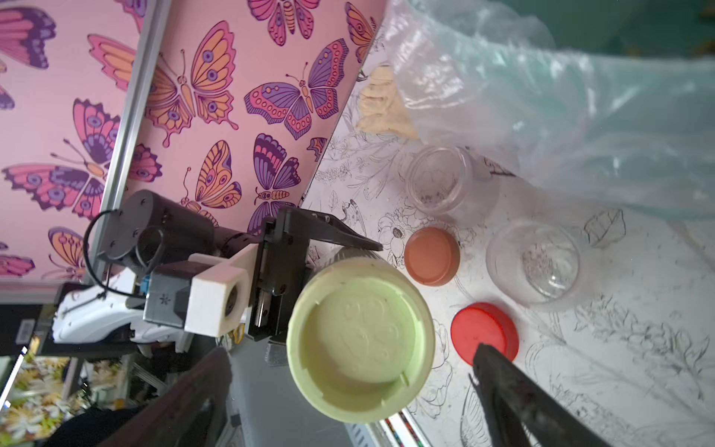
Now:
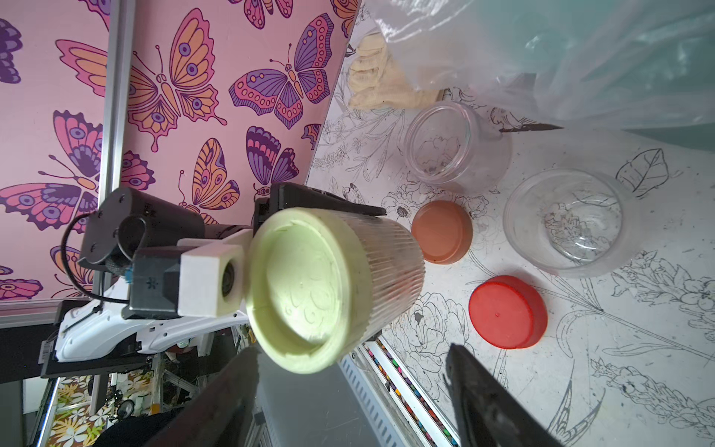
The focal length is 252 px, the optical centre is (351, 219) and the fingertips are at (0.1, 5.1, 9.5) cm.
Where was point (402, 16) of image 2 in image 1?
[420, 92]
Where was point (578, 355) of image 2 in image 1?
[542, 380]
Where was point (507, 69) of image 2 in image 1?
[498, 140]
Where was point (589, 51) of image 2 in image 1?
[559, 146]
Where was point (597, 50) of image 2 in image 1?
[562, 145]
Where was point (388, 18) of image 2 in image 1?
[407, 90]
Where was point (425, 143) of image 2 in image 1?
[424, 173]
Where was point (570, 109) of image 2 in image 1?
[542, 180]
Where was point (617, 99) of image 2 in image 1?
[576, 179]
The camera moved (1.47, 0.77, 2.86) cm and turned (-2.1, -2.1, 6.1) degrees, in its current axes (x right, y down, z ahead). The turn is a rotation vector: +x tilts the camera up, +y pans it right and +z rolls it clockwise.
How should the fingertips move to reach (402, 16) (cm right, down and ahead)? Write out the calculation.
In image 1: (420, 92)
Lens distortion: small
With the camera's turn undone = (420, 92) rotated by (2.1, 2.1, -6.1) degrees = (417, 71)
Disparity in y = 71 - 16 = 55 px
Pixels from centre = 71 - 219 = -148 px
Depth = (focal length * move down - pixels from centre * move ahead) / disparity = (252 * 0.77 - (-148) * 2.86) / 55 = (194.04 - (-423.28)) / 55 = 617.32 / 55 = 11.2 cm
Right of the camera ~ 2.3 cm
Down from the camera ~ -8.4 cm
Offset = (right, down, depth) - fingertips = (2.3, -8.4, 11.2) - (0.1, 5.1, 9.5) = (2.2, -13.5, 1.7) cm
Between the fingers? no
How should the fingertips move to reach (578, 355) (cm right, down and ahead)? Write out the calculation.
In image 1: (542, 380)
Lens distortion: small
With the camera's turn undone = (542, 380) rotated by (2.1, 2.1, -6.1) degrees = (569, 350)
Disparity in x = 569 - 578 = -9 px, too small to triangulate
Depth ~ 24.0 cm
Right of the camera ~ 21.7 cm
Down from the camera ~ 12.2 cm
Offset = (right, down, depth) - fingertips = (21.7, 12.2, 24.0) - (0.1, 5.1, 9.5) = (21.6, 7.1, 14.5) cm
Between the fingers? no
